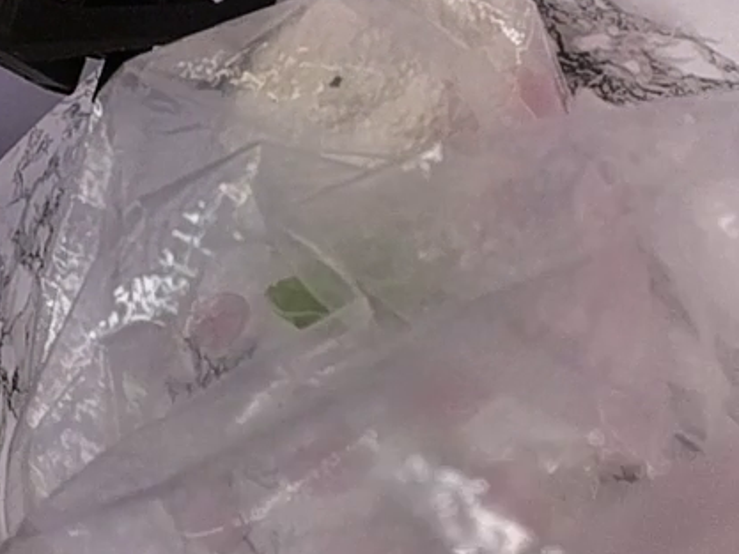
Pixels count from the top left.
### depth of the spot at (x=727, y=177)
16.8 centimeters.

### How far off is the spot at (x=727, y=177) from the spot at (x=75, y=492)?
That's roughly 24.0 centimeters.

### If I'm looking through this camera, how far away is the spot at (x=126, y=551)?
16.2 centimeters, roughly.

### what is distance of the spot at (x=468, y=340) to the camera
16.1 centimeters or so.

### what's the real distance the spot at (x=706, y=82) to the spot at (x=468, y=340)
~13.4 centimeters

